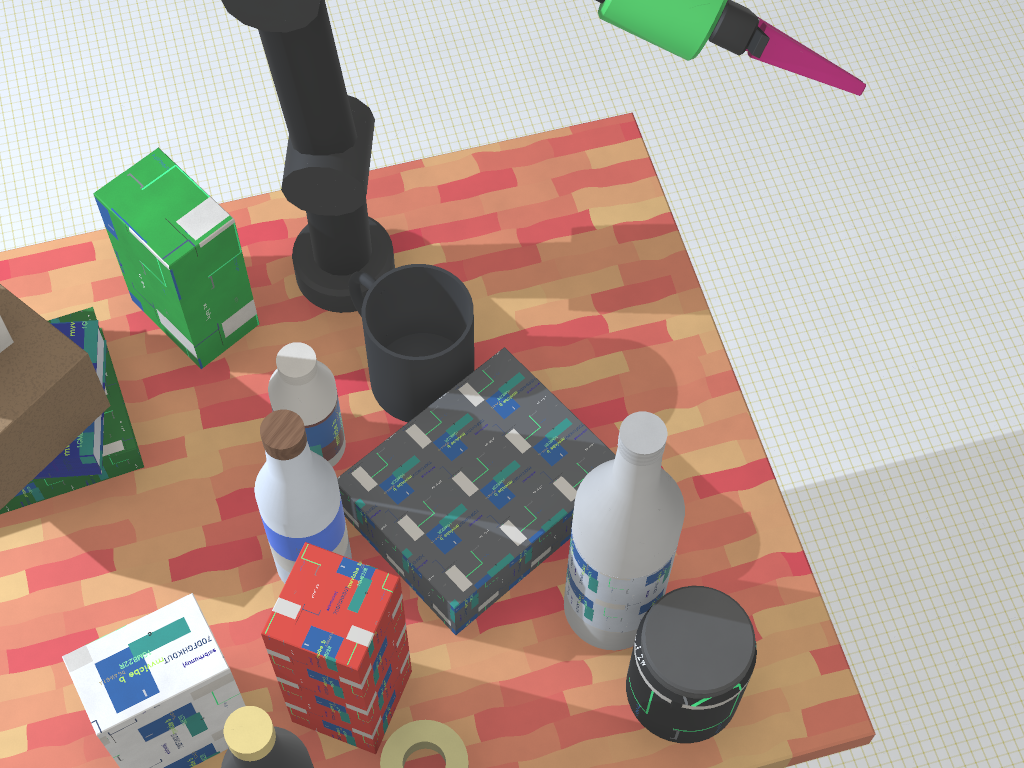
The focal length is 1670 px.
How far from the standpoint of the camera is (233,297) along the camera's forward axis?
1.361m

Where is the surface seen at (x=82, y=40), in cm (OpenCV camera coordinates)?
(-63.0, -50.4, 244.2)

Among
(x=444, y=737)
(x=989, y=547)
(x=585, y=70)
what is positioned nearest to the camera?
(x=444, y=737)

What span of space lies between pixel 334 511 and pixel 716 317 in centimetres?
111.6

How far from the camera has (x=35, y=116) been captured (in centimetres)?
237.5

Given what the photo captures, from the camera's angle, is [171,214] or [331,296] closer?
[171,214]

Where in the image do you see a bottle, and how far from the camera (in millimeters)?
(309, 398), 1261 millimeters

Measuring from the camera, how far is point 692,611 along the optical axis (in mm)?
1181

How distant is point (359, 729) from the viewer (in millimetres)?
1203

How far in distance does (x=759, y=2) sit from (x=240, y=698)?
163.5 cm

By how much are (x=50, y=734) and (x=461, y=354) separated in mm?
425

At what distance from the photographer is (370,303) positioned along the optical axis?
4.339ft

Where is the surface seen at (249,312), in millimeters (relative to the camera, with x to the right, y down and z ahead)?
(-220, -60, 1397)

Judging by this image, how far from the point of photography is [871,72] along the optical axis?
2.432 meters

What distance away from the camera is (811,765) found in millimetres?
1946

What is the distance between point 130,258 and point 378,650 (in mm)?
415

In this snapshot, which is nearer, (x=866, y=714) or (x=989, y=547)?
(x=866, y=714)

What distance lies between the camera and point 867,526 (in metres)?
2.090
